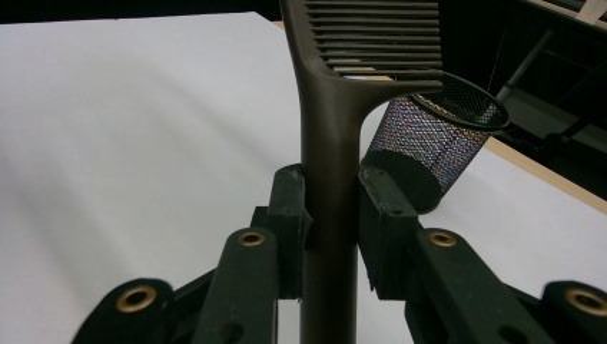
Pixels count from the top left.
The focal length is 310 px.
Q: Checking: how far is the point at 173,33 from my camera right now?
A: The depth is 42.5 cm.
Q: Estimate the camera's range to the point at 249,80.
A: 38.0 cm, roughly.
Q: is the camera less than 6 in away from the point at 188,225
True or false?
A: false
